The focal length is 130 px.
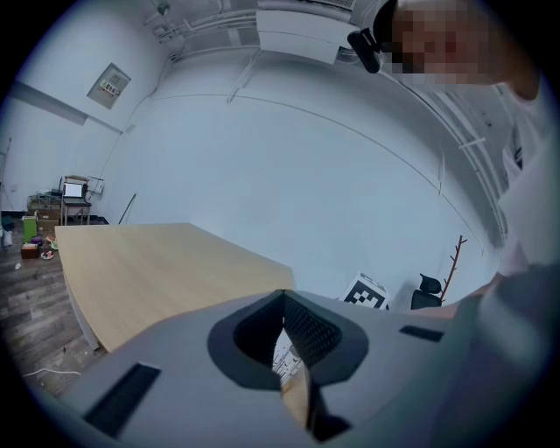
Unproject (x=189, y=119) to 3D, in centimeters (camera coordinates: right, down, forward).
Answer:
(-101.6, -117.1, 108.8)

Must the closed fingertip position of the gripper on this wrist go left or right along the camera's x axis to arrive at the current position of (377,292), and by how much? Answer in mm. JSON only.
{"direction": "right", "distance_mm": 144}

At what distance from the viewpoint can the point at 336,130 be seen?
1.01m

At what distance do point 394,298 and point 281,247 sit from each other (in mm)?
1342

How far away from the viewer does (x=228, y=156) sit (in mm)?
1070

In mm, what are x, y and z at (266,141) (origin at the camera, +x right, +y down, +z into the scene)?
(-114, -716, 1047)

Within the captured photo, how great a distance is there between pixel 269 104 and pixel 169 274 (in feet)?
5.02

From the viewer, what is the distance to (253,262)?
845 mm

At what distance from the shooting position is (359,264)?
3.388 ft

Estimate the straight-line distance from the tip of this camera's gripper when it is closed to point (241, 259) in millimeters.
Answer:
790

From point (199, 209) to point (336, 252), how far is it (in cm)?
126.1

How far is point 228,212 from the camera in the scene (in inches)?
42.64

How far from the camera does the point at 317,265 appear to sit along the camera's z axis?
1.05 metres

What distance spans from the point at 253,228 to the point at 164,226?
2.218ft

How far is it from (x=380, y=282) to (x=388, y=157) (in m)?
1.20

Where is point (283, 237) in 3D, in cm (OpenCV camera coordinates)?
(2.9, 12.0, 106.2)

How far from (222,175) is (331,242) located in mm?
1098

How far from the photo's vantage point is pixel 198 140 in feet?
3.56

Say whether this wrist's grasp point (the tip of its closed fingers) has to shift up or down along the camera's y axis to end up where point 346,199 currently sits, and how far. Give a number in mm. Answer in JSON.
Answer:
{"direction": "up", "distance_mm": 245}

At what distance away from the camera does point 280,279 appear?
0.75 metres

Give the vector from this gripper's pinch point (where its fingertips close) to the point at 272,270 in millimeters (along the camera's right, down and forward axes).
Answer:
(-54, 266, 738)

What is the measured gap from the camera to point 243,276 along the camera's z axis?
0.62 meters
